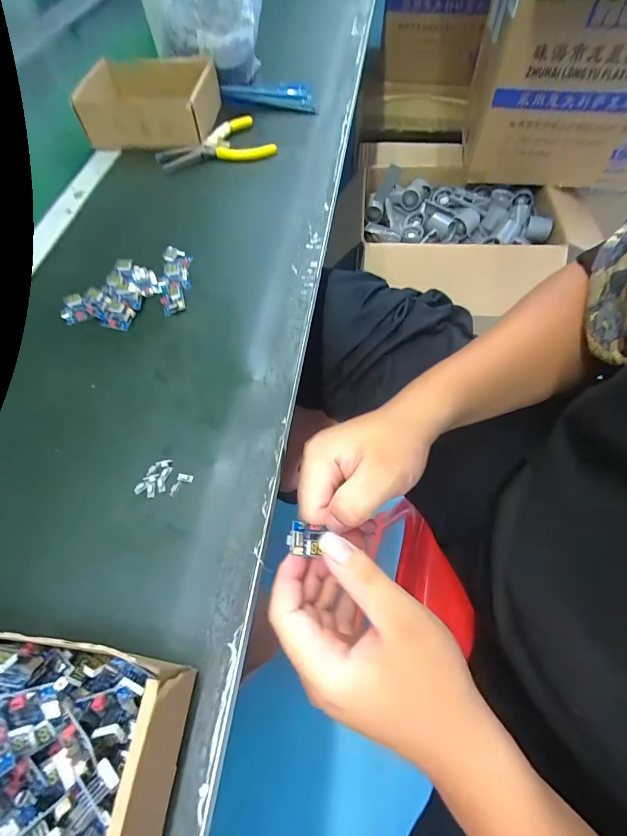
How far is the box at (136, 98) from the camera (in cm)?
53.4
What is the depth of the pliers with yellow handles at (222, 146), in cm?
51.5
